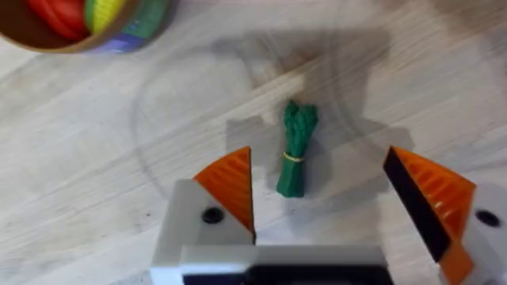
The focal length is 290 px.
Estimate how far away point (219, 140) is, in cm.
30.9
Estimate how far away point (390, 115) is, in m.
0.283
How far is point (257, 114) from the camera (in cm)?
29.8
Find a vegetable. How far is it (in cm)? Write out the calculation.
Position in the image: (297, 149)
Endpoints: (292, 197), (302, 104)
Size in pixels = √((302 - 292)² + (197 - 104)²) = 94 px
Physical size ≈ 9.3 cm
Distance = focal length · physical size / size in pixels = 290 · 9.3 / 94 = 28.7 cm
